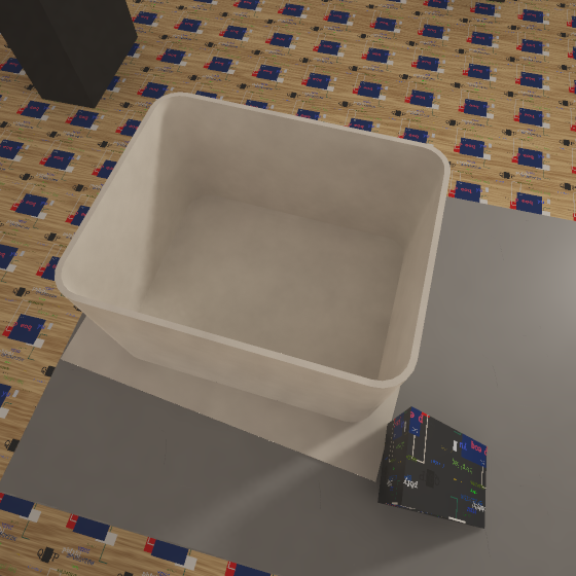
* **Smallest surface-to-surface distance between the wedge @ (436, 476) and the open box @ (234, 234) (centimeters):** 2.1 cm
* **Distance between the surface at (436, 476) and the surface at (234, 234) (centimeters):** 39.9 cm
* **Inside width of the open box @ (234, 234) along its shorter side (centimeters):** 25.7 cm
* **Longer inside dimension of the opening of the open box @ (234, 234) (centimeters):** 32.2 cm
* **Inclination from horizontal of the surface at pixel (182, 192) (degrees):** 90°
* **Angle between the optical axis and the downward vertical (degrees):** 25°
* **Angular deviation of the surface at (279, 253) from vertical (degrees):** 90°
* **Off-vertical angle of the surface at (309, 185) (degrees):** 0°
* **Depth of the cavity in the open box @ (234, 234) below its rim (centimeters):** 18.1 cm
